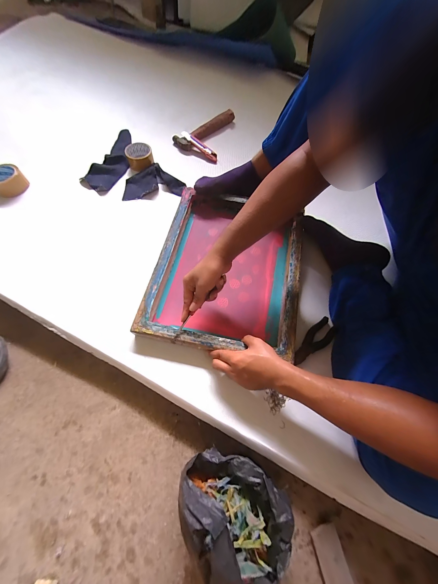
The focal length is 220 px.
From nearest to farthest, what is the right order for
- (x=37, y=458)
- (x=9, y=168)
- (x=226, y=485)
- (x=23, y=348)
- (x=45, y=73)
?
(x=226, y=485) → (x=37, y=458) → (x=23, y=348) → (x=9, y=168) → (x=45, y=73)

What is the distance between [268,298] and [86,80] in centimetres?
101.2

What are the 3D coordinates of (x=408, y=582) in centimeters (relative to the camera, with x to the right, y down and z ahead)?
(34.5, 52.9, 39.6)

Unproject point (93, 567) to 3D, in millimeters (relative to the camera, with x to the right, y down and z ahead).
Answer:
(-231, 507, 401)

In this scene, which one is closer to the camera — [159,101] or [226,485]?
[226,485]

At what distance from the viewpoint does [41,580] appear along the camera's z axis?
382 mm

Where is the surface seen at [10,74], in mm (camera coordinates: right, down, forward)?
(-765, -797, 798)

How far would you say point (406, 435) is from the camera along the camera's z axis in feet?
0.930

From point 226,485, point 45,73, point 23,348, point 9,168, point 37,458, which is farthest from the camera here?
point 45,73

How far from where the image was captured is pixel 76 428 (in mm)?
484

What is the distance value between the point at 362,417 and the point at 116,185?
2.643 feet

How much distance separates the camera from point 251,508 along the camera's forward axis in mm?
366

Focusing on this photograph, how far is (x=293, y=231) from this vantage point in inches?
23.18

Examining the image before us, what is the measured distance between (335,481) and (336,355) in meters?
0.229

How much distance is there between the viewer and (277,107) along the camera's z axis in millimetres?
977

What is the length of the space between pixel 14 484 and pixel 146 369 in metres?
0.343

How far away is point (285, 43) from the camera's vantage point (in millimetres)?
921

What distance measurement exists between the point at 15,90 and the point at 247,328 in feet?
4.006

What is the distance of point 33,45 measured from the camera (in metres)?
0.837

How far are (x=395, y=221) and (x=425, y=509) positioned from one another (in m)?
0.512

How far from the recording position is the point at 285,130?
490mm

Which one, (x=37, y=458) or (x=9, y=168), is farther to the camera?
(x=9, y=168)

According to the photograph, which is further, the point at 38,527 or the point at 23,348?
the point at 23,348
